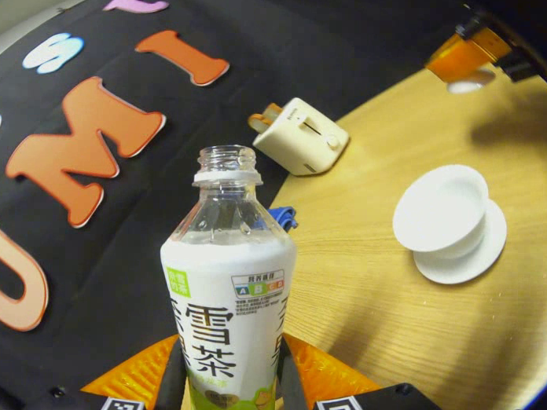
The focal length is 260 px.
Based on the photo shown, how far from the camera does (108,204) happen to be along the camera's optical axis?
0.525 meters

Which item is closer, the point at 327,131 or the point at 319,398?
the point at 319,398

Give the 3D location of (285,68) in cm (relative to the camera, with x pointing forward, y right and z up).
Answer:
(63.6, 5.5, 45.1)

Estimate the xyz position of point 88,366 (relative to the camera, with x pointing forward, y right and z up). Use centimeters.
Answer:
(40.2, -48.3, -49.3)

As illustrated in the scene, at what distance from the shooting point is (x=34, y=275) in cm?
39.2

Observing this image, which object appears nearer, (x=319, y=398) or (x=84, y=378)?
(x=319, y=398)

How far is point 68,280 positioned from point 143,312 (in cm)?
22.0

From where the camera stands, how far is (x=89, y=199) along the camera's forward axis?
0.500m

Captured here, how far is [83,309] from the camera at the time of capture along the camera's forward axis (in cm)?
44.1

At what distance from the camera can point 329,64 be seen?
66.3 cm

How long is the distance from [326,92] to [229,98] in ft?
0.959

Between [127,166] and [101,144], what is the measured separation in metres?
0.102

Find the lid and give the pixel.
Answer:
[464,86]

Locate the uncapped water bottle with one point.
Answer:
[227,314]

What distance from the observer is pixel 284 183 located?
745 millimetres

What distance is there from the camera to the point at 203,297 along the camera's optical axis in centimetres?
7.7

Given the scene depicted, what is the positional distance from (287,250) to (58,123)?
74.1 cm

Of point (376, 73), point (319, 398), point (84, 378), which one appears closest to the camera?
point (319, 398)

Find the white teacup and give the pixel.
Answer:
[442,207]

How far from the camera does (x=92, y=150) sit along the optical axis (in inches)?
20.13
